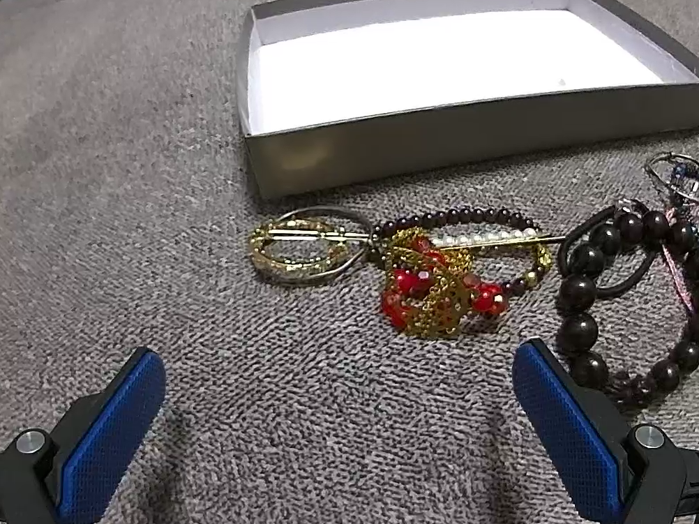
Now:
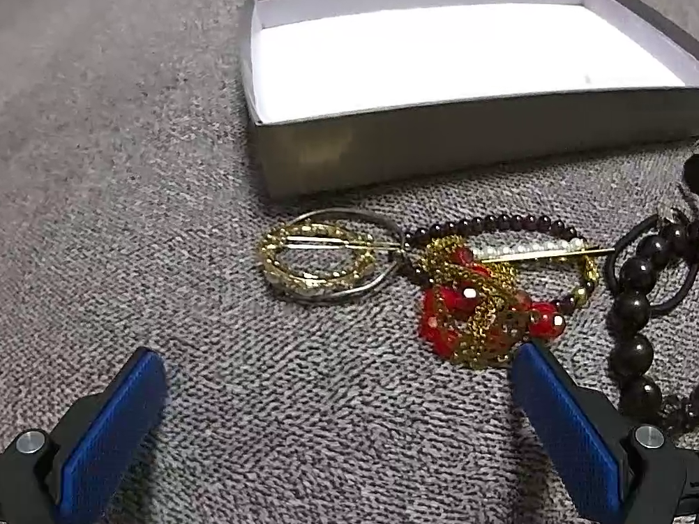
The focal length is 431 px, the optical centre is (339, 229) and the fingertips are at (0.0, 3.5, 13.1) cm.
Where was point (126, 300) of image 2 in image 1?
[139, 284]
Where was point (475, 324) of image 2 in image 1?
[428, 301]
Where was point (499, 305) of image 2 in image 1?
[446, 285]
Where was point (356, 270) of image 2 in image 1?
[328, 257]
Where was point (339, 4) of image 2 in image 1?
[334, 20]
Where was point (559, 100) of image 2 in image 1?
[530, 103]
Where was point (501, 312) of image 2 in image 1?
[446, 291]
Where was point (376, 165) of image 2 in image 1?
[356, 168]
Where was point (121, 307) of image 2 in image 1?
[134, 290]
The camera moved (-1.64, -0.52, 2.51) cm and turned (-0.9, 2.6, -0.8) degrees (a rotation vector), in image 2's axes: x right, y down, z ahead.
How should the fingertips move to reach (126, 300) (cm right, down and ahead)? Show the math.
Same point in image 1: (139, 284)
Lens distortion: large, but it mostly cancels out here
Corrected for the turn = (139, 284) rotated by (0.9, -2.6, 0.8) degrees = (114, 275)
Disparity in y = 275 - 300 = -25 px
Pixels from centre = 275 - 229 = 46 px
Depth = (focal length * move down - pixels from centre * move ahead) / disparity = (431 * (-0.52) - 46 * 2.51) / (-25) = (-224.12 - 115.46) / (-25) = -339.58 / (-25) = 13.6 cm
Right of the camera ~ -7.5 cm
Down from the camera ~ 2.5 cm
From the fingertips = (right, down, depth) - fingertips = (-7.5, 2.5, 13.6) - (0.0, 3.5, 13.1) = (-7.5, -1.0, 0.5) cm
If I closed now, would that point be between the fingertips? no
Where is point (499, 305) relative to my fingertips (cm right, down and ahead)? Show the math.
Same point in image 1: (446, 285)
Lens distortion: small
Corrected for the turn = (446, 285) rotated by (0.9, -2.6, 0.8) degrees = (425, 279)
Disparity in x = 425 - 499 = -74 px
Pixels from centre = 425 - 339 = 86 px
Depth = (focal length * move right - pixels from centre * move ahead) / disparity = (431 * (-1.64) - 86 * 2.51) / (-74) = (-706.84 - 215.86) / (-74) = -922.7 / (-74) = 12.5 cm
Right of the camera ~ 4.9 cm
Down from the camera ~ 2.3 cm
From the fingertips = (right, down, depth) - fingertips = (4.9, 2.3, 12.5) - (0.0, 3.5, 13.1) = (4.9, -1.2, -0.6) cm
If I closed now, would that point be between the fingertips? maybe
